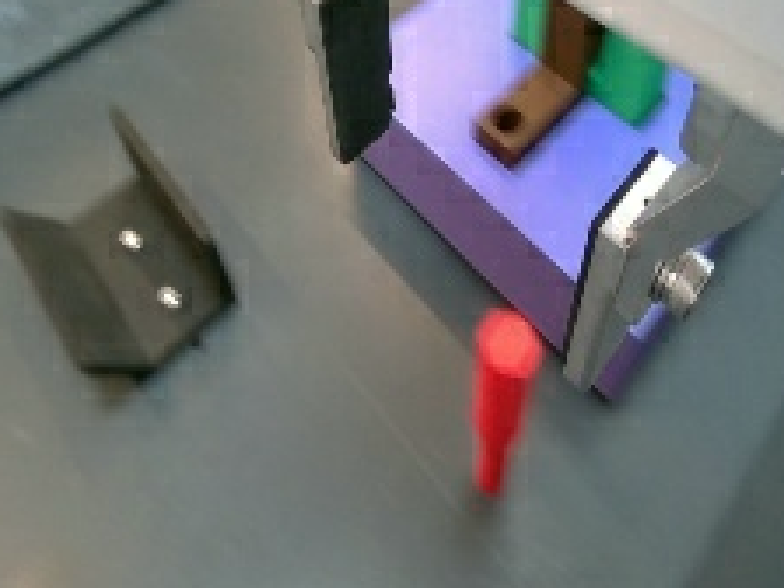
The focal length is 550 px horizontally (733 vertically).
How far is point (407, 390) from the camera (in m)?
0.317
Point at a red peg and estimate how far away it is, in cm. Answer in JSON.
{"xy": [509, 351], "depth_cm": 20.8}
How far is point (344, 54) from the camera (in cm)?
15.1
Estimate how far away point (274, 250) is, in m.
0.363
